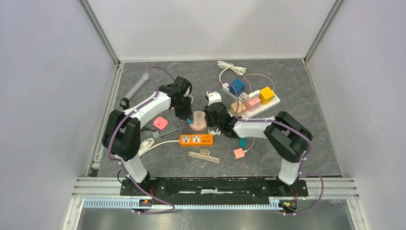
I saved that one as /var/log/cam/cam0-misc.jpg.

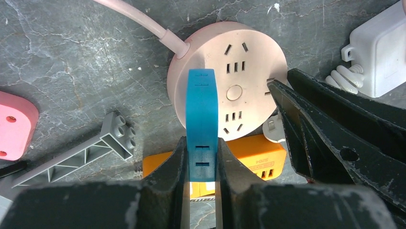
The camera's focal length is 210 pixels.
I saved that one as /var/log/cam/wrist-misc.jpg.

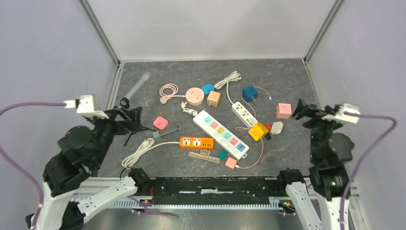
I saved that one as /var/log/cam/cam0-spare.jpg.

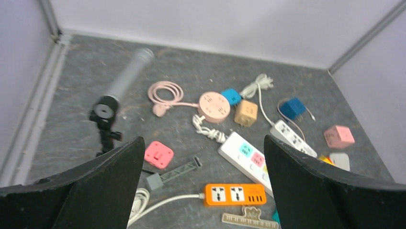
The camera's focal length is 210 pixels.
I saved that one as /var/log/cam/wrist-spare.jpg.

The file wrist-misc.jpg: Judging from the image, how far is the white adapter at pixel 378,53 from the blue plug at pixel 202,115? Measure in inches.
7.4 inches.
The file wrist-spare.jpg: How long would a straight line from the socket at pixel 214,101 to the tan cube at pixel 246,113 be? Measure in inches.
4.2 inches.
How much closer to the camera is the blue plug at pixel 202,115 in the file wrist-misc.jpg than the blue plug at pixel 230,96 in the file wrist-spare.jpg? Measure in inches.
23.6 inches.
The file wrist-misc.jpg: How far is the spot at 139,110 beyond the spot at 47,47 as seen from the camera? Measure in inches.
1.8 inches.
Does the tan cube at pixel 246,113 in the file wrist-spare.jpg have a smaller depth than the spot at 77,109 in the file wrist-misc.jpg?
No.
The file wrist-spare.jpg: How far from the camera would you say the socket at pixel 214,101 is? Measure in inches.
25.8 inches.
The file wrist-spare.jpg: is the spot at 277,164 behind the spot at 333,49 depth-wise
No.
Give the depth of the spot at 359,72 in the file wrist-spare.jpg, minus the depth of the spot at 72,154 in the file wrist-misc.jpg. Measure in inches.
29.1 inches.
